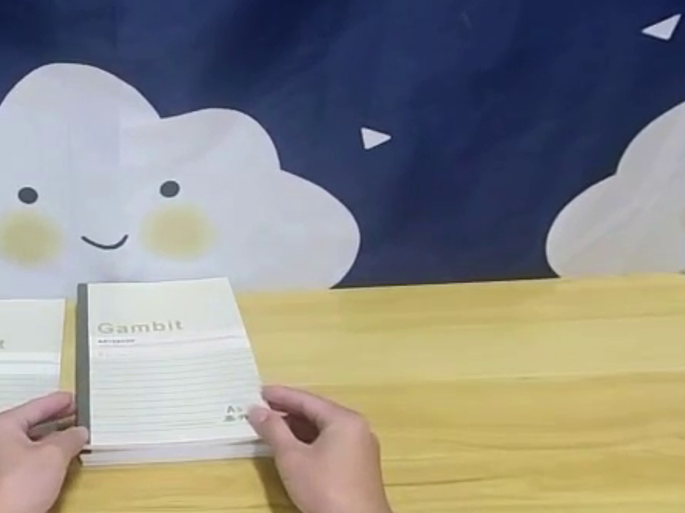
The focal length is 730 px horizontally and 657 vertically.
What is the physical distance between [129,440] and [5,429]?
10.4 centimetres

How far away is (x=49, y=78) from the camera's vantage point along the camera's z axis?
54.1 centimetres

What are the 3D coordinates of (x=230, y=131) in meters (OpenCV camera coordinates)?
(-0.091, -0.118, 0.622)

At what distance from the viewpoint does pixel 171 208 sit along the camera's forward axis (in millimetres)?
650

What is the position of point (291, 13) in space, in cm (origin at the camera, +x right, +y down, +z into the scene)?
(-3.7, -20.8, 57.3)

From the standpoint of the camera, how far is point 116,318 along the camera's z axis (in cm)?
62.3

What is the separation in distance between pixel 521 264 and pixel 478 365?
163mm

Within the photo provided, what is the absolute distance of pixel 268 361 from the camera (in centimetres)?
60.4

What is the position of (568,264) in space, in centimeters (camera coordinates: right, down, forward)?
(20.0, 0.7, 79.2)

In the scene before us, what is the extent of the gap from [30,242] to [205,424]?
0.822 ft

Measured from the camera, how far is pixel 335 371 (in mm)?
610

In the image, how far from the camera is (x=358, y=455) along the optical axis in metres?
0.50

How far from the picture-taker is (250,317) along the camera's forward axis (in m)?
0.65

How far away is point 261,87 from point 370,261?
0.735 feet

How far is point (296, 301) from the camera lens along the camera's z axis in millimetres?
700

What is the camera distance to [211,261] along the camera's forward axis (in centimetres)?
69.3
